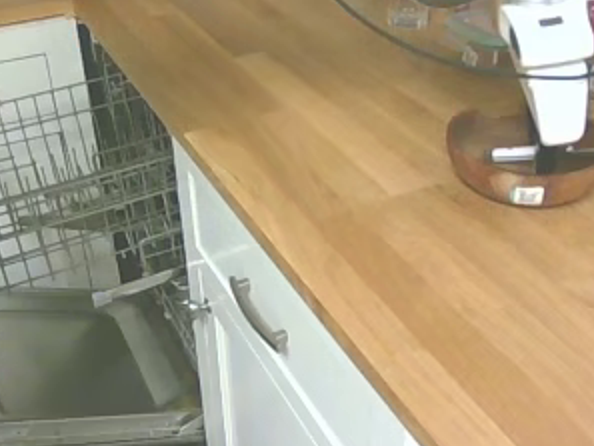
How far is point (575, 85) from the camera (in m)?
0.671
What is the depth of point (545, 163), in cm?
79.7
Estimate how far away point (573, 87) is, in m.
0.671
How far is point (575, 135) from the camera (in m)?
0.693
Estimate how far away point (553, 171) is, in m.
0.806
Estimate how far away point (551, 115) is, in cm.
68.4
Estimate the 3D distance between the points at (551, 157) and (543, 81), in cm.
14.1
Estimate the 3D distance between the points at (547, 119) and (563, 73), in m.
0.043
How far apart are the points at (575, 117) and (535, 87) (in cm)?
4.6
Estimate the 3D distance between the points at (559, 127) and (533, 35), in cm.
8.5
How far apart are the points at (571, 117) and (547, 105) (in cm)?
2.5
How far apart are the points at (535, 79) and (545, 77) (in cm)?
0.9
